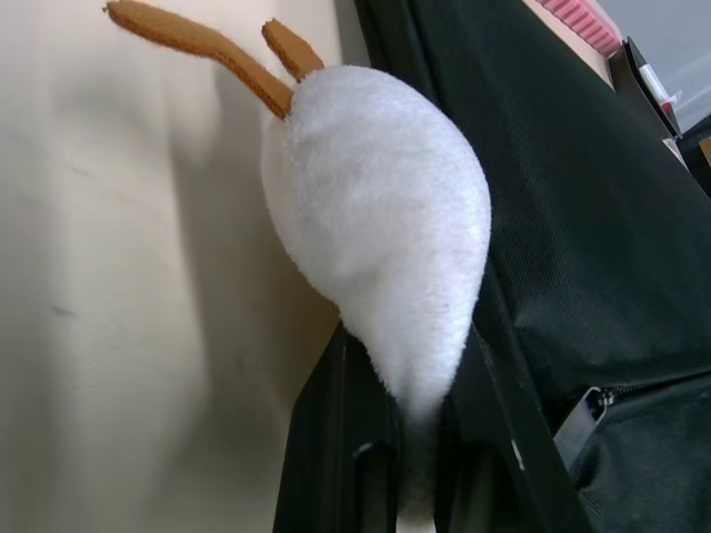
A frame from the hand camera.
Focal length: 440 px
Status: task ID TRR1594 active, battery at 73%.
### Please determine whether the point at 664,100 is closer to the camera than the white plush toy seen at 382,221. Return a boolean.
false

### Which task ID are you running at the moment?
Task ID TRR1594

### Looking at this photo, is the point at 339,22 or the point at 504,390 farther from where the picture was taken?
As for the point at 339,22 and the point at 504,390, the farther away is the point at 339,22.

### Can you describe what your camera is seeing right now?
A soft white plush object with two orange-brown felt strips at one end is at the centre, with its narrow end between dark gripper fingers. To its right is a black fabric bag or case with a zipper, and a pale, smooth surface is on the left. Part of a pink ridged object and some other items show in the top right corner.

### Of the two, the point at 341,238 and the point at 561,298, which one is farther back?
Ranking the point at 341,238 and the point at 561,298 by depth, the farther comes out as the point at 561,298.

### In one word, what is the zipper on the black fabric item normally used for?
Closing

